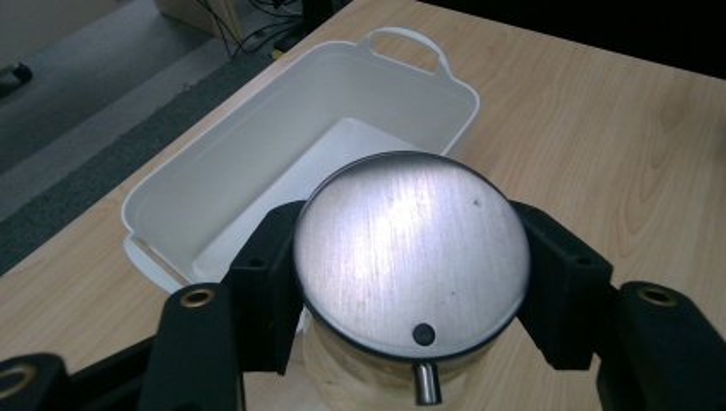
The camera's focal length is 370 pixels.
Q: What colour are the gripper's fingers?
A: Black, with brass-coloured rings
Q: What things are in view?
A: A container with a round metal lid held by black gripper fingers, an empty tub with handles, a wooden table, and some cables on the floor.
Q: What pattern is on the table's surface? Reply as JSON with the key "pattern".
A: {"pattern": "wood grain"}
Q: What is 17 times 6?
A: It's 102
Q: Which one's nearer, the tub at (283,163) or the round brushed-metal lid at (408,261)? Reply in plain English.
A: The round brushed-metal lid.
